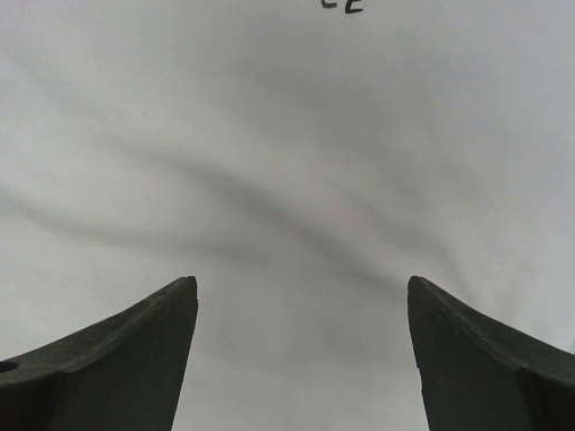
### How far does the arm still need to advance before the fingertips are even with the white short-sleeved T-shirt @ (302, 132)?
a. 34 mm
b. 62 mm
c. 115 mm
b. 62 mm

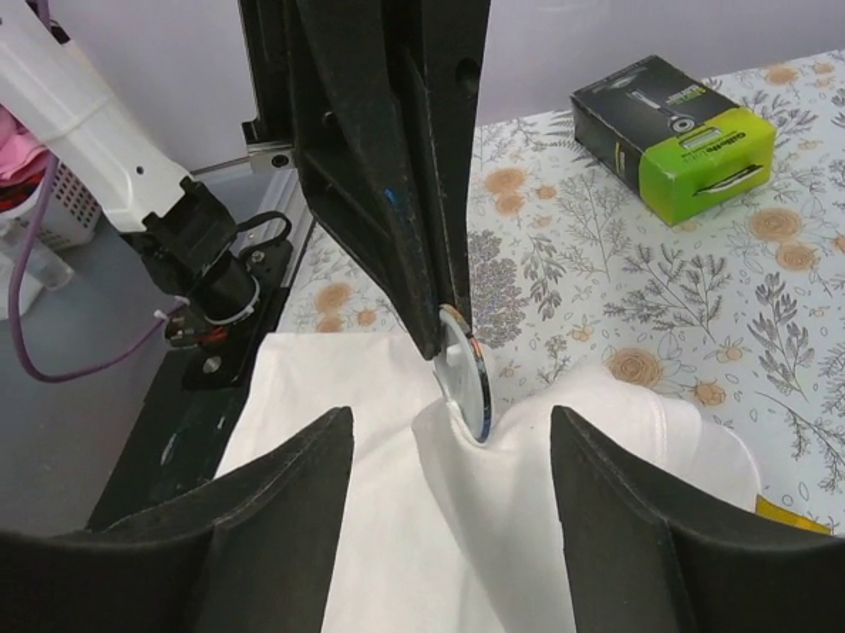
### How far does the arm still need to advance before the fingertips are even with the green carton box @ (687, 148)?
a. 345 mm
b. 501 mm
a. 345 mm

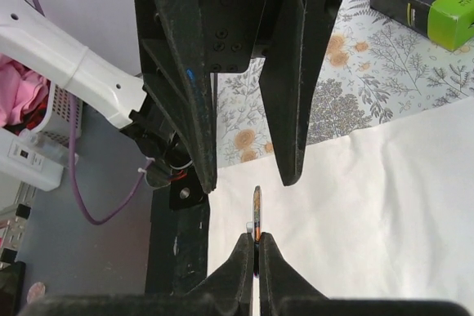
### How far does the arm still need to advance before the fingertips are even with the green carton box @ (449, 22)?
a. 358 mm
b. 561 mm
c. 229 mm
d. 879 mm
a. 358 mm

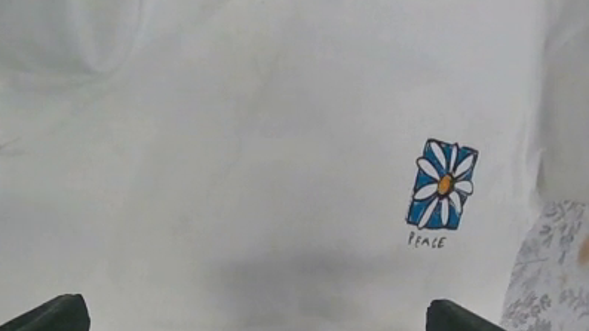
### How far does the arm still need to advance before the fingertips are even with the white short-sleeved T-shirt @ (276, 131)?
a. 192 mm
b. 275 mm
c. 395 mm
a. 192 mm

